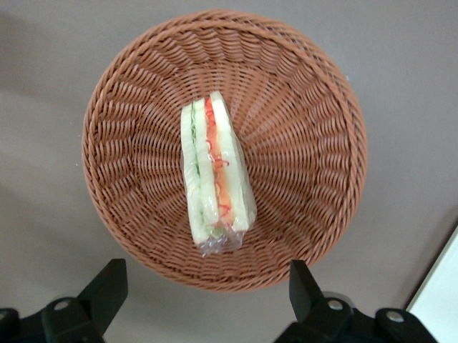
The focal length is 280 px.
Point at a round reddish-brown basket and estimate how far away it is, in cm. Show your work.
Location: (293, 106)
Edges: (82, 150), (366, 150)
Size in pixels = 366 − 82 = 284 px
Actual size ≈ 28.8 cm
Distance = focal length × actual size / size in pixels = 280 × 28.8 / 284 = 28.4 cm
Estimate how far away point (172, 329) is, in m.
0.408
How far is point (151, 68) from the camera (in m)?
0.286
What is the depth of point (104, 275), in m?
0.127
